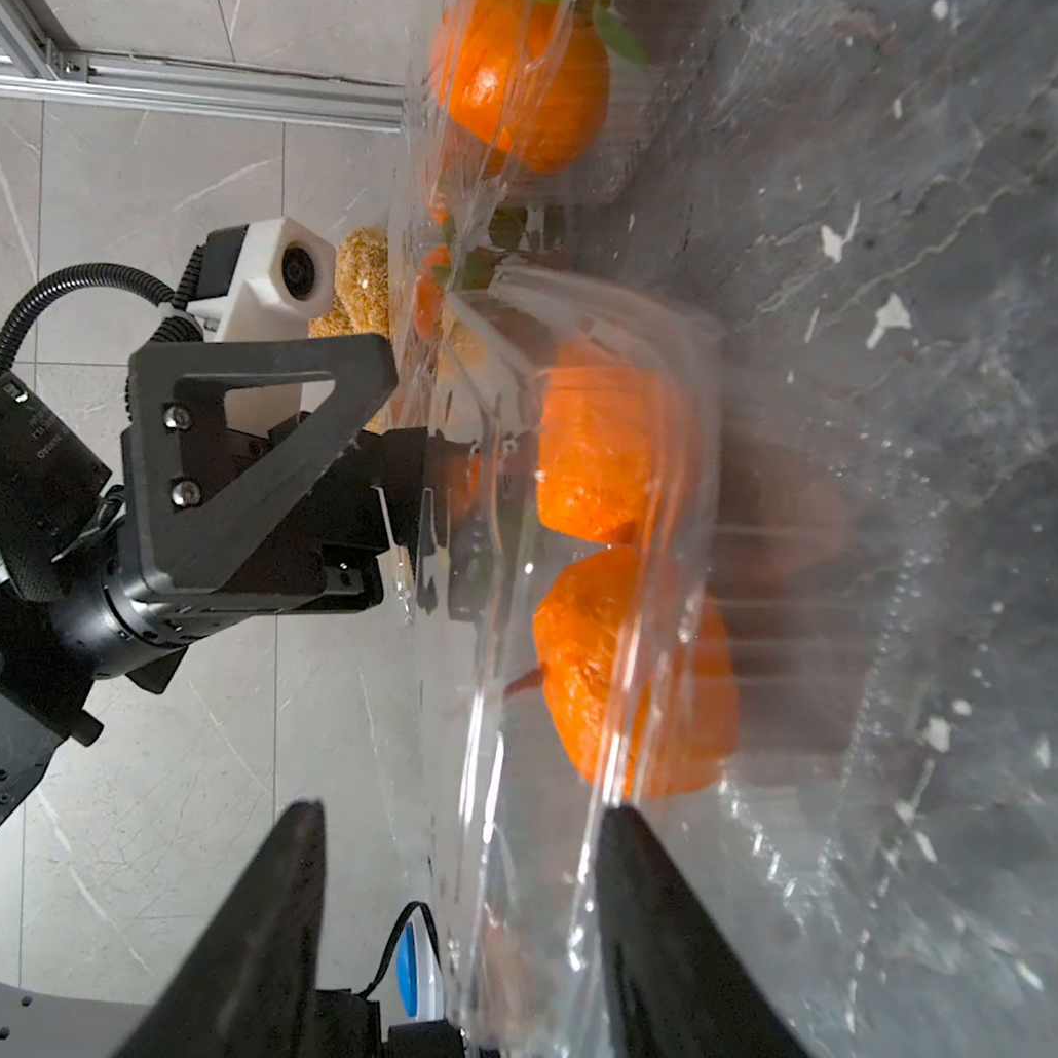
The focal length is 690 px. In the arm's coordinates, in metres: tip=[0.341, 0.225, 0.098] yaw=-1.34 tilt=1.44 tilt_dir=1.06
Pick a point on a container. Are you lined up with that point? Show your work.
Container: at (766, 807)
Going straight down, the gripper lands at: (1014, 818)
Offset right in the picture ≈ -0.069 m
Offset up in the picture ≈ -0.011 m
Picture right, in the arm's axes = (cos(yaw), sin(yaw)) = (cos(-1.34), sin(-1.34)) = (0.229, -0.973)
Picture up, in the arm's axes = (-sin(yaw), cos(yaw)) = (0.973, 0.229)
Move = offset right · picture right + offset up · picture up = -0.069 · (0.229, -0.973) + (-0.011) · (0.973, 0.229) = (-0.027, 0.065) m
Goal = tip + move = (0.341, 0.225) + (-0.027, 0.065) = (0.314, 0.290) m
Distance to move = √((-0.027)² + 0.065²) = 0.070 m
Lined up (within 0.02 m)? 0.070 ≥ 0.02, so no
